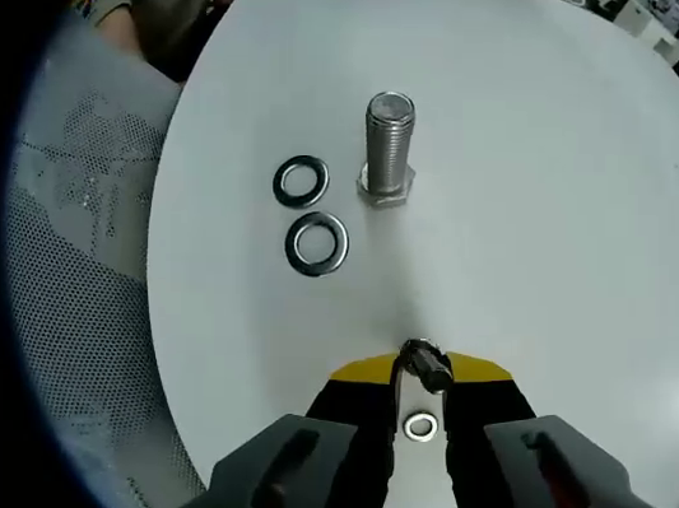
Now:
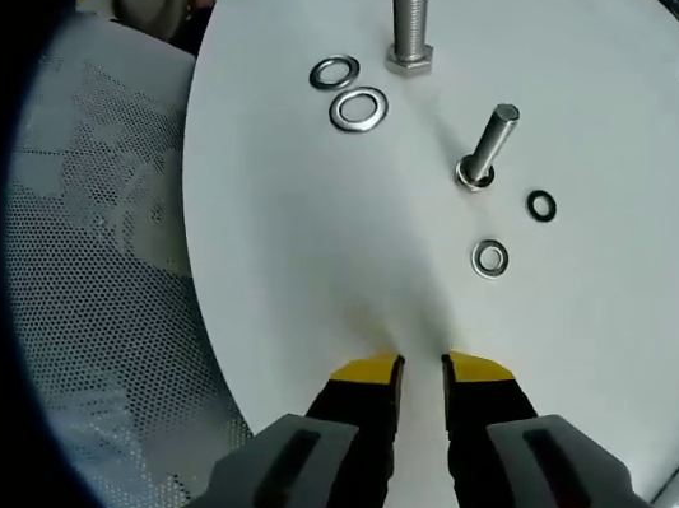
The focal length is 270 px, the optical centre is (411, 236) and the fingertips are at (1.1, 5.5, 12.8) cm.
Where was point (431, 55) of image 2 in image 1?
[410, 182]
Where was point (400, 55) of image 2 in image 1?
[372, 185]
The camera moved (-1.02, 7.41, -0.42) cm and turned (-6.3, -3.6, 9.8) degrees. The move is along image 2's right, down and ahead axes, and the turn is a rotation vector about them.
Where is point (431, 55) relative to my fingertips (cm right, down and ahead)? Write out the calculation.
In image 1: (410, 182)
Lens distortion: too large to triangulate
Depth ≈ 14.6 cm
Right of the camera ≈ 1.3 cm
Down from the camera ≈ -11.7 cm
Offset = (right, down, depth) - fingertips = (1.3, -11.7, 14.6) - (1.1, 5.5, 12.8) = (0.2, -17.2, 1.8) cm
Is that point where the fingertips would close? no
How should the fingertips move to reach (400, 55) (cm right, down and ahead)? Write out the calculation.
In image 1: (372, 185)
Lens distortion: too large to triangulate
Depth ≈ 14.1 cm
Right of the camera ≈ -0.7 cm
Down from the camera ≈ -11.3 cm
Offset = (right, down, depth) - fingertips = (-0.7, -11.3, 14.1) - (1.1, 5.5, 12.8) = (-1.8, -16.8, 1.3) cm
Is that point where the fingertips would close? no
